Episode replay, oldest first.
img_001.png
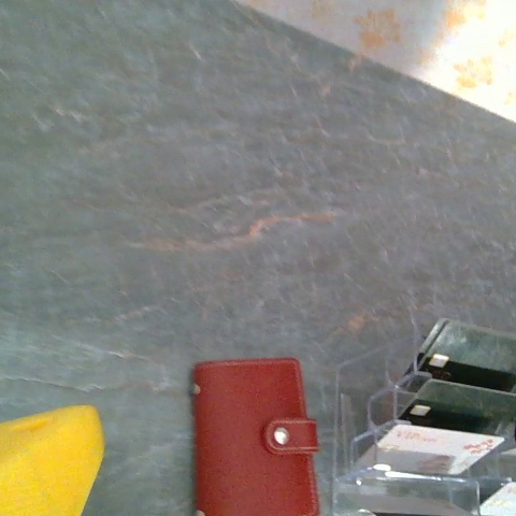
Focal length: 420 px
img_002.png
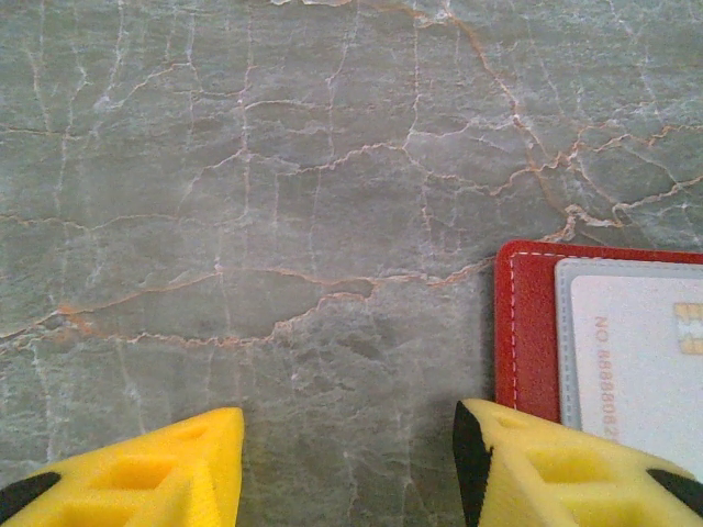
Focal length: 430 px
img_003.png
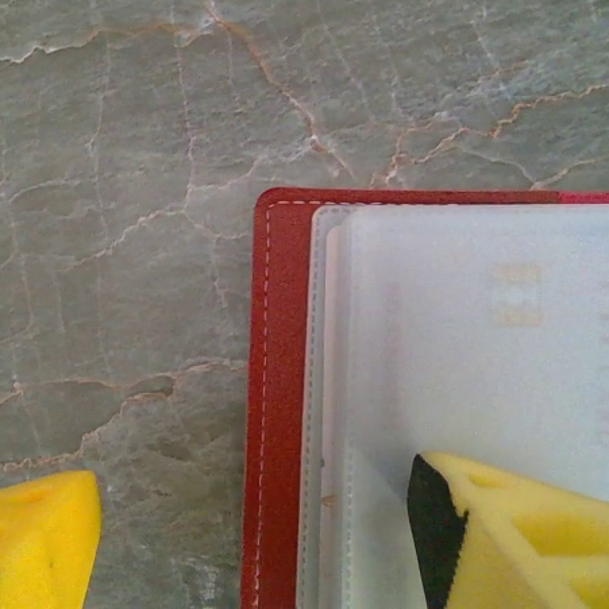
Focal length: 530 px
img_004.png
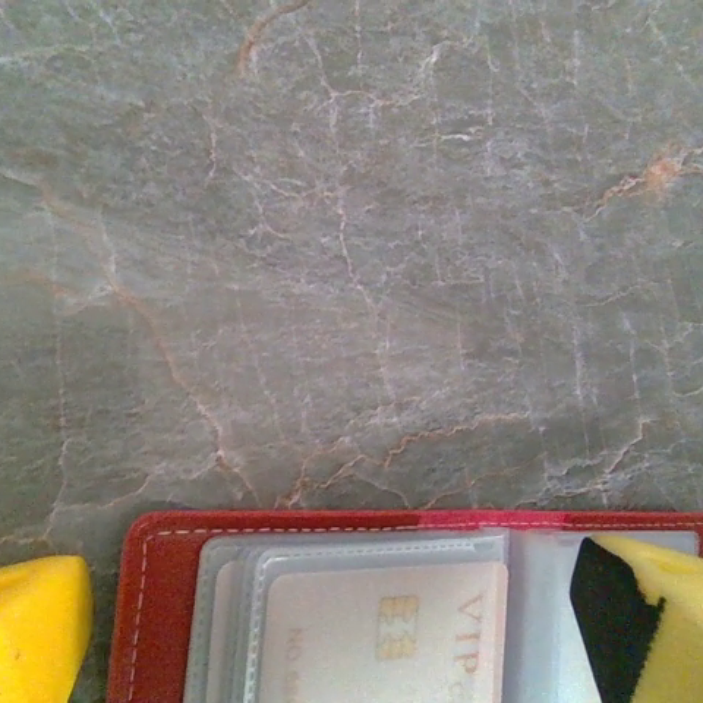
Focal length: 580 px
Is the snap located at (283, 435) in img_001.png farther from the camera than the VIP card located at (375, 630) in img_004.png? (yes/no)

Yes.

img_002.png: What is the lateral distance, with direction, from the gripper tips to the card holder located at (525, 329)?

Right 3.9 cm.

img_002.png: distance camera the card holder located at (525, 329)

9.8 cm.

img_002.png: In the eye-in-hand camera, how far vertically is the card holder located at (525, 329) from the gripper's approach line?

Up 1.6 cm.

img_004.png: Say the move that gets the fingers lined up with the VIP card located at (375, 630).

Right 0.8 cm / down 2.0 cm.

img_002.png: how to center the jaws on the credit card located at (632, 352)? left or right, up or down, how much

Right 6.1 cm / up 1.4 cm.

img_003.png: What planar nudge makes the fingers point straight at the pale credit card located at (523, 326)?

Right 4.8 cm / up 2.5 cm.

